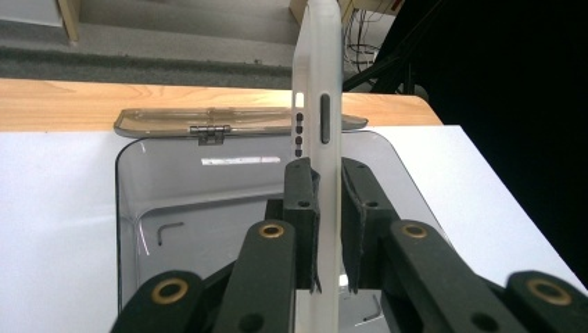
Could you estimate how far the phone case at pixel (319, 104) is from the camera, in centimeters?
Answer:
9.6
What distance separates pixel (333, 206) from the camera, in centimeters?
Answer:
9.5
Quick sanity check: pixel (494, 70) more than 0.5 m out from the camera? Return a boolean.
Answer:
True
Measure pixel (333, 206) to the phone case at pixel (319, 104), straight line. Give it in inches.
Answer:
1.3
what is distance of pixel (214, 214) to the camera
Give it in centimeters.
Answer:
29.3
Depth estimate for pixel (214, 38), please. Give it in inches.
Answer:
59.1
